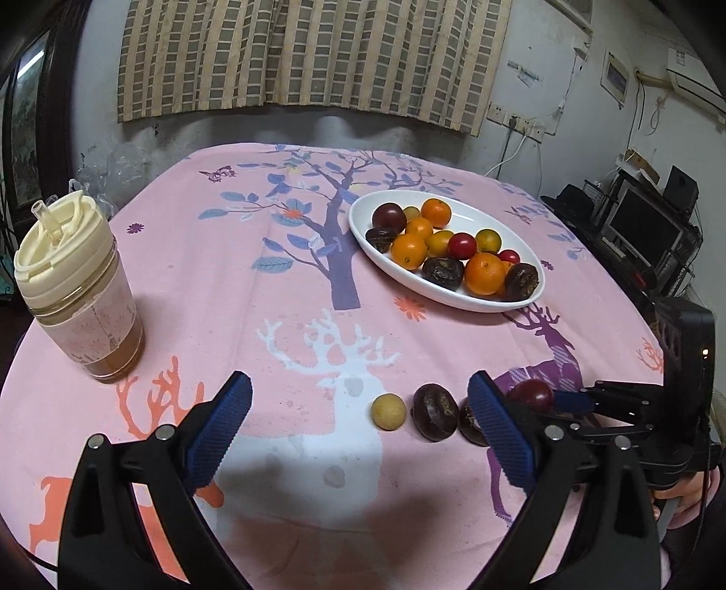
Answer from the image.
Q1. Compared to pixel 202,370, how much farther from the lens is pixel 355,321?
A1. ~60 mm

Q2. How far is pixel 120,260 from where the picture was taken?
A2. ~139 mm

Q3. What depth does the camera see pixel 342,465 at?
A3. ~146 mm

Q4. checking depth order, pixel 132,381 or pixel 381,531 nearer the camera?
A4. pixel 381,531

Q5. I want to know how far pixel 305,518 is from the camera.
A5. ~117 mm

